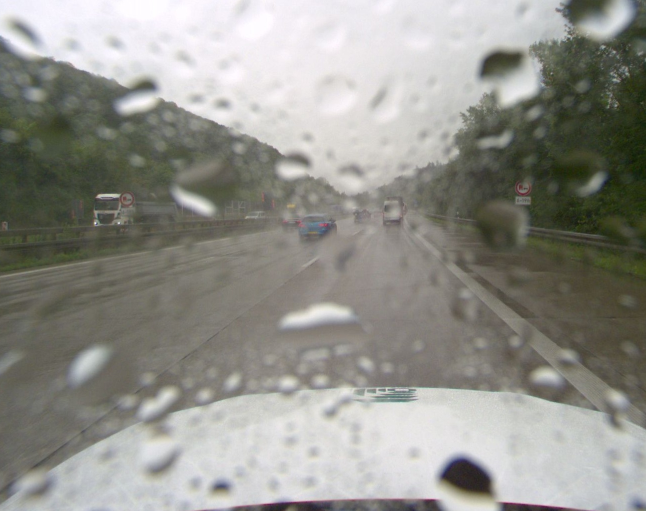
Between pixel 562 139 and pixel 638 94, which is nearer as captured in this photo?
pixel 638 94

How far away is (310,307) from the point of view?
7875mm

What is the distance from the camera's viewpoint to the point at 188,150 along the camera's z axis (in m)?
24.7

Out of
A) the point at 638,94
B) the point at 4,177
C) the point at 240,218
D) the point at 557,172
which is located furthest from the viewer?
the point at 4,177

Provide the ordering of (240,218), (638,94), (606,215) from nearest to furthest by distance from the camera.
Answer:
1. (638,94)
2. (606,215)
3. (240,218)

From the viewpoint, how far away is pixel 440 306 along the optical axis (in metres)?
7.59

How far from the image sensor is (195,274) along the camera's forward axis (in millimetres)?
12620

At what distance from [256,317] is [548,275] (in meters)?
18.2

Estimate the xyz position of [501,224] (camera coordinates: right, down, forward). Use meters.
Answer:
(8.55, -1.45, 22.26)

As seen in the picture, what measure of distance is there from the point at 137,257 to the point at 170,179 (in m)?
4.07

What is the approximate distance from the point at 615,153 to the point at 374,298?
1670cm

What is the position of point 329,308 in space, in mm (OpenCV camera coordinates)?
(154, 792, 7773)

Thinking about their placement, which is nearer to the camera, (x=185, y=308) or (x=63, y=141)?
(x=185, y=308)

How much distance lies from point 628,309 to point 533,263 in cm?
1599

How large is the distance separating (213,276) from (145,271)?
548 inches

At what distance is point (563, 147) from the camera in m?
23.6

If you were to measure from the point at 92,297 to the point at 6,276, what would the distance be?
34.0 ft

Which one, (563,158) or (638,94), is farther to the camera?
(563,158)

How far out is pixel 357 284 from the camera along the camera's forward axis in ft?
33.0

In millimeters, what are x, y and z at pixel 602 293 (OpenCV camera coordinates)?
(4834, 649, 8001)

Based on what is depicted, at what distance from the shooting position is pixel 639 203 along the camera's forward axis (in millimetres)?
17175

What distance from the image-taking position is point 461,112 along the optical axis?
46.5 m

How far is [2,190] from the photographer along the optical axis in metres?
47.6
